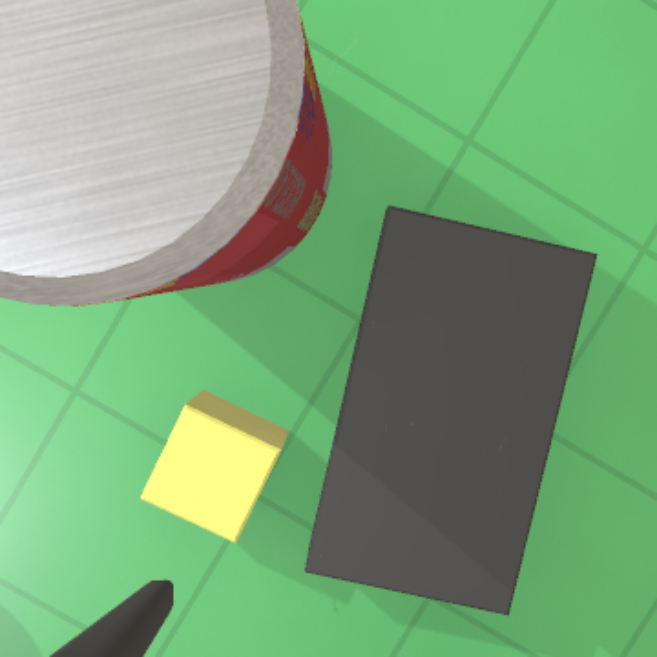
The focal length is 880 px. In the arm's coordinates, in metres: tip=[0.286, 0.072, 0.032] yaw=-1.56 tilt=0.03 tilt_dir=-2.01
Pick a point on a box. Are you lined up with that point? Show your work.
Box: at (449, 409)
Where the gripper would land: (417, 448)
Offset right in the picture ~ 0.008 m
Offset up in the picture ~ 0.010 m
Picture right, in the arm's axes = (cos(yaw), sin(yaw)) = (cos(-1.56), sin(-1.56)) = (0.011, -1.000)
Picture up, in the arm's axes = (-sin(yaw), cos(yaw)) = (1.000, 0.011)
Move = offset right * picture right + offset up * picture up = 0.008 * (0.011, -1.000) + 0.010 * (1.000, 0.011) = (0.010, -0.008) m
New position = tip + move = (0.286, 0.072) + (0.010, -0.008) = (0.296, 0.064) m
Distance to move = sqrt(0.010**2 + (-0.008)**2) = 0.013 m
Lined up (within 0.02 m)? 0.013 < 0.02, so yes
